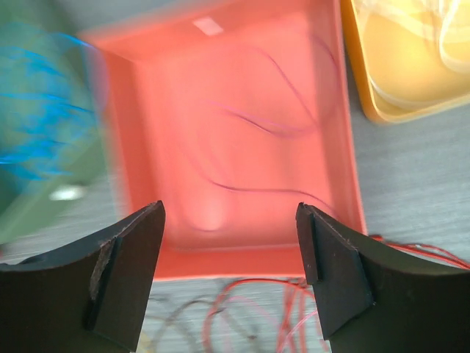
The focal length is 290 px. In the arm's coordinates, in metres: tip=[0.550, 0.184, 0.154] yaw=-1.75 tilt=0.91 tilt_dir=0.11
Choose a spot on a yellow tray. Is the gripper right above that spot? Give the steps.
Yellow tray: at (410, 77)
Where the gripper would land: (277, 194)
Offset right in the picture ≈ 0.103 m
Offset up in the picture ≈ 0.092 m
Picture right, in the arm's axes = (cos(yaw), sin(yaw)) = (cos(-1.75), sin(-1.75)) = (-0.178, -0.984)
Picture up, in the arm's axes = (-sin(yaw), cos(yaw)) = (0.984, -0.178)
Move = offset right · picture right + offset up · picture up = 0.103 · (-0.178, -0.984) + 0.092 · (0.984, -0.178) = (0.072, -0.118) m
Goal = tip + move = (0.550, 0.184) + (0.072, -0.118) = (0.622, 0.066) m
Length of the move = √(0.072² + (-0.118)²) = 0.138 m
Lined up (within 0.02 m)? 0.138 ≥ 0.02, so no
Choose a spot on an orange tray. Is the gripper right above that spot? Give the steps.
Orange tray: at (229, 109)
Where the gripper would land: (277, 194)
Offset right in the picture ≈ -0.043 m
Offset up in the picture ≈ 0.077 m
Picture right, in the arm's axes = (cos(yaw), sin(yaw)) = (cos(-1.75), sin(-1.75)) = (-0.178, -0.984)
Picture up, in the arm's axes = (-sin(yaw), cos(yaw)) = (0.984, -0.178)
Move = offset right · picture right + offset up · picture up = -0.043 · (-0.178, -0.984) + 0.077 · (0.984, -0.178) = (0.083, 0.029) m
Goal = tip + move = (0.550, 0.184) + (0.083, 0.029) = (0.633, 0.213) m
Length of the move = √(0.083² + 0.029²) = 0.088 m
Lined up (within 0.02 m)? 0.088 ≥ 0.02, so no
